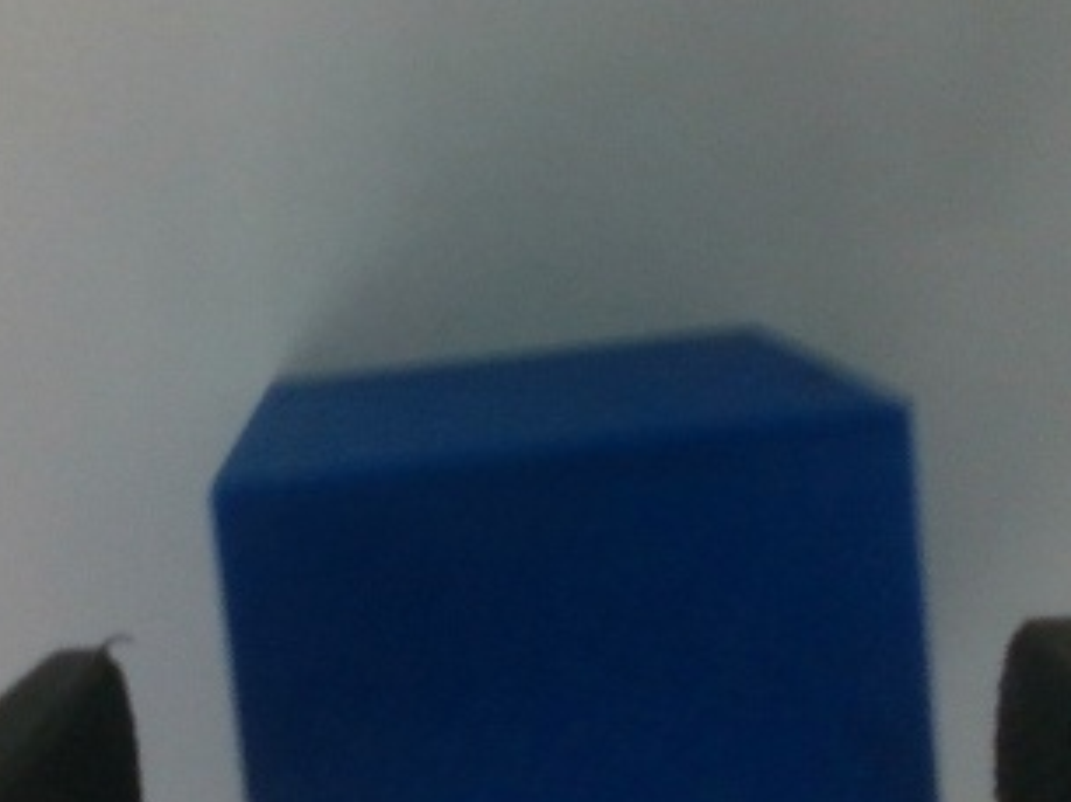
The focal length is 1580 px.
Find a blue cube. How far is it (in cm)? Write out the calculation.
Location: (572, 548)
Endpoints: (239, 696), (923, 646)
Span in the image = sqrt((923 - 239)^2 + (696 - 646)^2) = 686 px
Physical span: about 5.3 cm
Depth = focal length * physical span / span in the image = 1580 * 5.3 / 686 = 12.2 cm
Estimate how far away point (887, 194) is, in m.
0.164
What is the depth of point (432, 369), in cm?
16.2
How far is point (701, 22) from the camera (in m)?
0.161
